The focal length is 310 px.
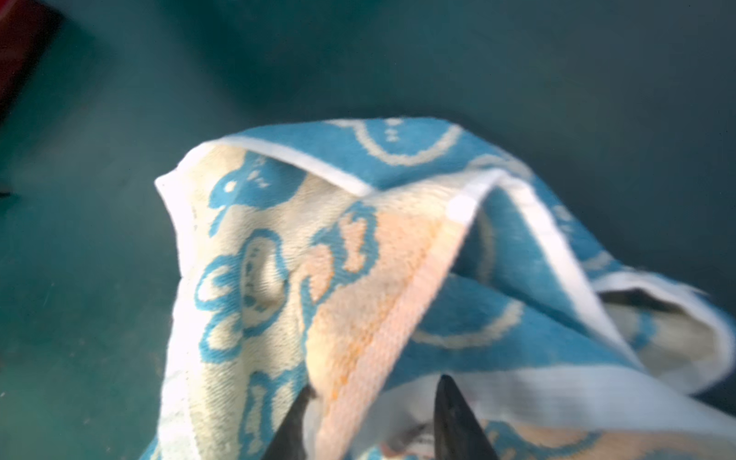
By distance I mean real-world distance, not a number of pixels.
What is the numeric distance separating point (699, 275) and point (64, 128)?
0.354m

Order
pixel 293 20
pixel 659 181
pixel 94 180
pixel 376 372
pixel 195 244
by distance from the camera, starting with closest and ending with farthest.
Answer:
pixel 376 372 < pixel 659 181 < pixel 195 244 < pixel 293 20 < pixel 94 180

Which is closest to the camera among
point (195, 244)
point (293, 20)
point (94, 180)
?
point (195, 244)

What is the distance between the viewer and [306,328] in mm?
85

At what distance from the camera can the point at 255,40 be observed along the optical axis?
0.176 meters

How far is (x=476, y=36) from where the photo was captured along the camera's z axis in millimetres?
146

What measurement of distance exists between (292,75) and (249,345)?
0.130 meters

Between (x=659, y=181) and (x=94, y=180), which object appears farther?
(x=94, y=180)

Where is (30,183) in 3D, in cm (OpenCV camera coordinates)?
(-23.5, -3.0, 20.8)

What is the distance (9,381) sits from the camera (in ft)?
0.639

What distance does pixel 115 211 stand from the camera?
18.8 centimetres

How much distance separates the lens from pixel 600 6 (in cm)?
13.4

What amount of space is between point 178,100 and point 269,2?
0.254 feet

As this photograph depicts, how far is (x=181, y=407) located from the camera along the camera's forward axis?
11.4 cm

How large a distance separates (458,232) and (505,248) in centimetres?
3.3

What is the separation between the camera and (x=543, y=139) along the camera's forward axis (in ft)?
0.441

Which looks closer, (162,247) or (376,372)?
(376,372)

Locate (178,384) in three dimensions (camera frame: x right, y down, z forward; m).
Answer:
(-0.073, 0.055, 0.117)

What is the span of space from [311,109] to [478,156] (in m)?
0.091

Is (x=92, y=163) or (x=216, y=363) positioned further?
(x=92, y=163)

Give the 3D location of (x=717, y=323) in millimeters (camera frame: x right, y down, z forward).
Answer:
(115, 29, 104)

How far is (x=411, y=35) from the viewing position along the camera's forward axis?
6.04 inches
